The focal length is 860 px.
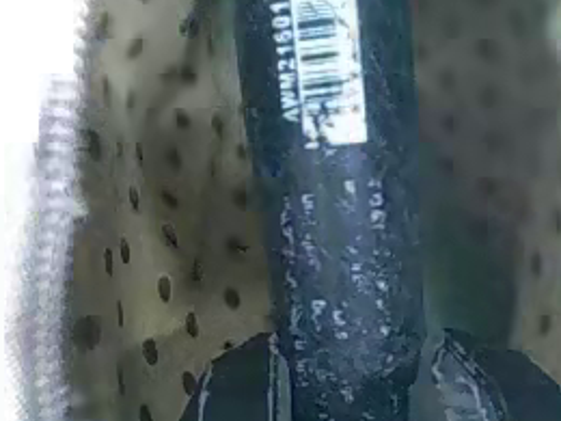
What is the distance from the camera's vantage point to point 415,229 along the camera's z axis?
8.8 cm

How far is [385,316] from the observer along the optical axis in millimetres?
86

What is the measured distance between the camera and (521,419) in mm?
69

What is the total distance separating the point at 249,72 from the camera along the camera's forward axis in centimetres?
8.7

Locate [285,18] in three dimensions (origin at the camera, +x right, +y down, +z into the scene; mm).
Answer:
(0, -18, 84)

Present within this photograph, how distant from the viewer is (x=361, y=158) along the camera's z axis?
0.09m

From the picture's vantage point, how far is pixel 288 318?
8.7 centimetres

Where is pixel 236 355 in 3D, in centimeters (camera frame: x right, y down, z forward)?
(-0.4, 1.5, 8.4)

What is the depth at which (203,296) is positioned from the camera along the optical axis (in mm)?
118

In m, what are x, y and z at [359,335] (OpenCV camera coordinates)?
(0.008, 0.013, 0.085)

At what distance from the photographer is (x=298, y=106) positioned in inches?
3.33

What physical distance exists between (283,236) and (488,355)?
0.077ft

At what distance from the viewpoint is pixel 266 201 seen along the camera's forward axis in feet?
0.29
